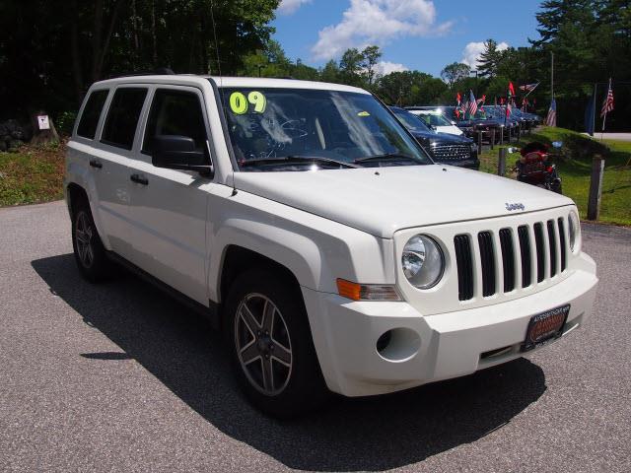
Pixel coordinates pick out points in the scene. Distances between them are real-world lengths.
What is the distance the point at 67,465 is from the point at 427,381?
1822mm

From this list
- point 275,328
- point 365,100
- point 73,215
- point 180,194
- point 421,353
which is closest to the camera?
point 421,353

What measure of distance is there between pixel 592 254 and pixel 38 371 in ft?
21.3

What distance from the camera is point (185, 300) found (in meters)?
4.25

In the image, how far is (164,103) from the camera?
4613 mm

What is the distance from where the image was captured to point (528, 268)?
3.33 metres

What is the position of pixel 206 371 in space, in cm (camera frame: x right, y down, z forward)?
(-74, 92, 415)

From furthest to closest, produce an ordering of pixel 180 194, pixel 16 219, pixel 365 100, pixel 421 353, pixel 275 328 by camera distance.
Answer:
pixel 16 219 > pixel 365 100 > pixel 180 194 > pixel 275 328 > pixel 421 353

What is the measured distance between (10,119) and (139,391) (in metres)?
17.0

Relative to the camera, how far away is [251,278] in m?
3.44

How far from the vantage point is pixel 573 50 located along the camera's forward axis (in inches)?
2815

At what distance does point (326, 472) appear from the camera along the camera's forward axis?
2.98 m

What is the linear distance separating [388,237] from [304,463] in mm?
1220

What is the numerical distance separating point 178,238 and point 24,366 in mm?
1412

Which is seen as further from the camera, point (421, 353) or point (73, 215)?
point (73, 215)

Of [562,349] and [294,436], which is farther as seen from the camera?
[562,349]

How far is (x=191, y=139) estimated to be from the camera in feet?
12.6

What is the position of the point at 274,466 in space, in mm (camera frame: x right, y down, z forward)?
(-203, 1144, 3023)

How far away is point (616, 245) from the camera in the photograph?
8.30m

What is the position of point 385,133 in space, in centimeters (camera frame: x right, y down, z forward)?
(53, -78, 459)

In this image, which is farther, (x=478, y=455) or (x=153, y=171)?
(x=153, y=171)

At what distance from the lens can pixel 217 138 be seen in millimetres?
3867

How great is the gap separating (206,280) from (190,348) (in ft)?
3.03
